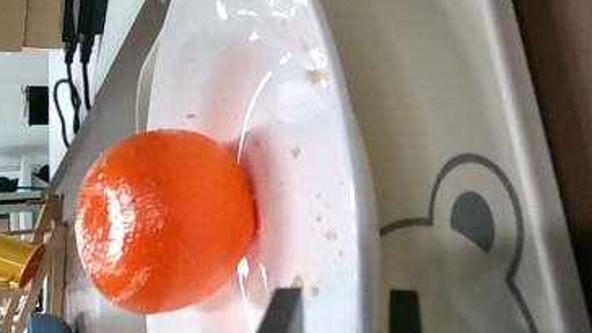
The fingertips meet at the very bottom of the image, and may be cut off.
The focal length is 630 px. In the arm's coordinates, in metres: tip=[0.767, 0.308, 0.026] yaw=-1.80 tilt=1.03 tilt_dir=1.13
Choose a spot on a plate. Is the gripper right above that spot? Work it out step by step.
Plate: at (244, 73)
Spot straight below the gripper: (426, 313)
Error right in the picture ~ -0.102 m
Error up in the picture ~ 0.078 m
Picture right, in the arm's axes = (cos(yaw), sin(yaw)) = (cos(-1.80), sin(-1.80)) = (-0.227, -0.974)
Picture up, in the arm's axes = (-sin(yaw), cos(yaw)) = (0.974, -0.227)
Move = error right * picture right + error up * picture up = -0.102 * (-0.227, -0.974) + 0.078 * (0.974, -0.227) = (0.099, 0.082) m
Goal = tip + move = (0.767, 0.308) + (0.099, 0.082) = (0.866, 0.390) m
Distance to move = sqrt(0.099**2 + 0.082**2) = 0.129 m
Lined up (within 0.02 m)? 0.129 >= 0.02, so no
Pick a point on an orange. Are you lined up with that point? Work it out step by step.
Orange: at (165, 223)
Spot straight below the gripper: (426, 313)
Error right in the picture ~ -0.097 m
Error up in the picture ~ 0.019 m
Picture right, in the arm's axes = (cos(yaw), sin(yaw)) = (cos(-1.80), sin(-1.80)) = (-0.227, -0.974)
Picture up, in the arm's axes = (-sin(yaw), cos(yaw)) = (0.974, -0.227)
Move = error right * picture right + error up * picture up = -0.097 * (-0.227, -0.974) + 0.019 * (0.974, -0.227) = (0.041, 0.090) m
Goal = tip + move = (0.767, 0.308) + (0.041, 0.090) = (0.808, 0.398) m
Distance to move = sqrt(0.041**2 + 0.090**2) = 0.099 m
Lined up (within 0.02 m)? 0.099 >= 0.02, so no
